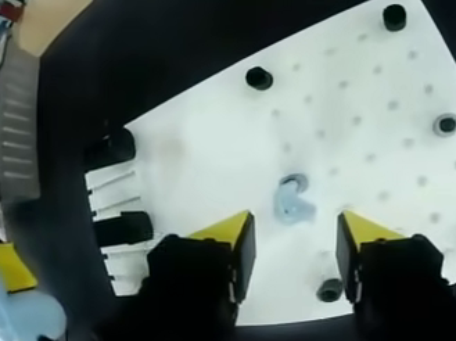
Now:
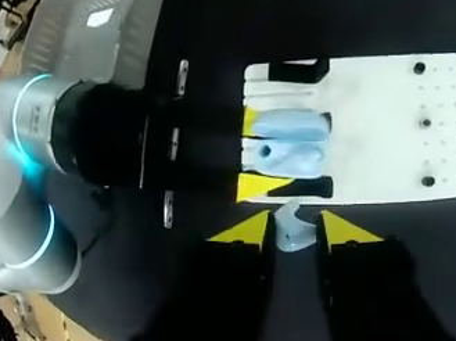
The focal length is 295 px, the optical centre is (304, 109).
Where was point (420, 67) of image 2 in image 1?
[257, 72]
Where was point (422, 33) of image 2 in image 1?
[264, 9]
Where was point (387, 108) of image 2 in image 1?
[226, 167]
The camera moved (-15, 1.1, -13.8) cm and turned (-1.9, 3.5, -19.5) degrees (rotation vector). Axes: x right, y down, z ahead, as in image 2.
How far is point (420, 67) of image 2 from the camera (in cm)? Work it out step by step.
In image 1: (257, 72)
Lens distortion: too large to triangulate
Estimated depth: about 29.6 cm
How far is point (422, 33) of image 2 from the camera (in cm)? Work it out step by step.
In image 1: (264, 9)
Lens distortion: too large to triangulate
Estimated depth: about 31.8 cm
